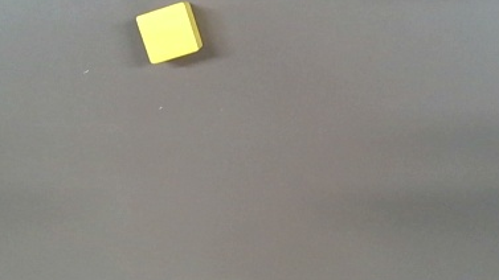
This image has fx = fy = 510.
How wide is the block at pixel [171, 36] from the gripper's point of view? It measures about 2.1 inches.
